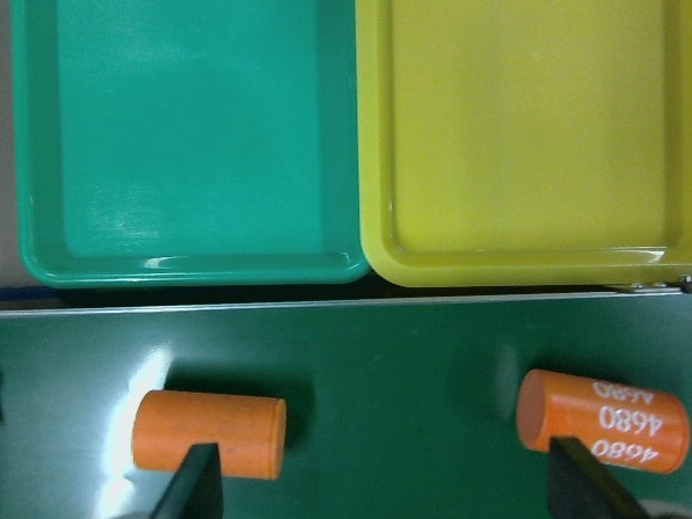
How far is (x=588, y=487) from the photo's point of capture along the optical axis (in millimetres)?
121

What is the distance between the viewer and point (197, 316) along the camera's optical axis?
1.087ft

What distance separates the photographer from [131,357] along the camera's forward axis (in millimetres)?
331

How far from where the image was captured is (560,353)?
0.335 metres

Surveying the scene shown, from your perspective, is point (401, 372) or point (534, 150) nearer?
point (401, 372)

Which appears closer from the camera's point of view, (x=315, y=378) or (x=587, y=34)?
(x=315, y=378)

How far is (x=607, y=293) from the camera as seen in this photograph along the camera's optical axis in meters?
0.337

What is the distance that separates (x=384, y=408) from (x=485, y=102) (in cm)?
22.7

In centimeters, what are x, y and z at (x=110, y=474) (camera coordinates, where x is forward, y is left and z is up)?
(33.3, 14.6, -13.3)

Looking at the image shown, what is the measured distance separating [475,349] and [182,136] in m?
0.253

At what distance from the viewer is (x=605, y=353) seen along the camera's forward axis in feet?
1.098

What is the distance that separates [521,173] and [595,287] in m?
0.096

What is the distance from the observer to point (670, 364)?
1.098 ft

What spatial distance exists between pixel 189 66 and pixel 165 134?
0.053m

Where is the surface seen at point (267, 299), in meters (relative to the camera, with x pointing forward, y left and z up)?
(0.390, 0.057, -0.029)

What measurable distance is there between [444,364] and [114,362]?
8.01 inches

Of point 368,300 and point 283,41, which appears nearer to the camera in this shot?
point 368,300

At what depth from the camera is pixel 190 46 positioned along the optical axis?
0.388m

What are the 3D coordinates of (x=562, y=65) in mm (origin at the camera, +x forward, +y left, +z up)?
(390, -157, 140)

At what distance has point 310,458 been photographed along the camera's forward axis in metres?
0.335

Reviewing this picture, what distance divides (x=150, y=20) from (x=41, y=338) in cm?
23.4
